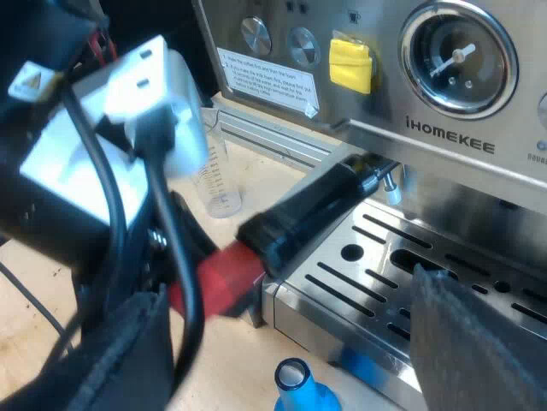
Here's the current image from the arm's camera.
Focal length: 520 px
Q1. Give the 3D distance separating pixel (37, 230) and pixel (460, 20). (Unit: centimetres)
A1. 18.7 cm

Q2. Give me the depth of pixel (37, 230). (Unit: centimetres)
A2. 22.5 cm

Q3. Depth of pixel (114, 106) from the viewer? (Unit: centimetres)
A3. 22.3 cm

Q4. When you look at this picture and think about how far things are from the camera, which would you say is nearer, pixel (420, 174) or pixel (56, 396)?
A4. pixel (56, 396)

